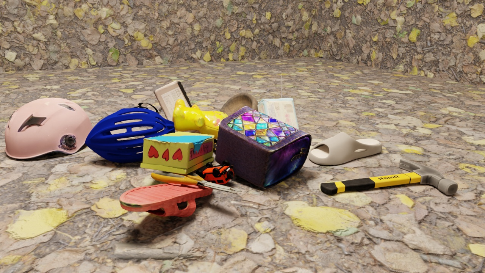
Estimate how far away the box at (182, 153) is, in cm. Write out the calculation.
Opposite edges: (143, 149), (212, 155)
Real size across the view ≈ 18.2 cm
Apparent size = √((212 - 143)² + (155 - 149)²) = 69 px
Focal length ≈ 350 px
Depth = focal length × real size / apparent size = 350 × 18.2 / 69 = 92.3 cm
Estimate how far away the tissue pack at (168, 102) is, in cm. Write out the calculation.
Opposite edges: (156, 89), (171, 120)
Real size across the view ≈ 11.3 cm
Apparent size = √((171 - 156)² + (120 - 89)²) = 34 px
Depth = focal length × real size / apparent size = 350 × 11.3 / 34 = 116.3 cm
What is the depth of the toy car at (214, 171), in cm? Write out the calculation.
Opposite edges: (195, 173), (233, 169)
Real size across the view ≈ 9.4 cm
Apparent size = √((233 - 195)² + (173 - 169)²) = 38 px
Depth = focal length × real size / apparent size = 350 × 9.4 / 38 = 86.6 cm
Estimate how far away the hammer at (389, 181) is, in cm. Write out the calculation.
Opposite edges: (320, 183), (457, 184)
Real size across the view ≈ 34.5 cm
Apparent size = √((457 - 320)² + (184 - 183)²) = 137 px
Depth = focal length × real size / apparent size = 350 × 34.5 / 137 = 88.1 cm
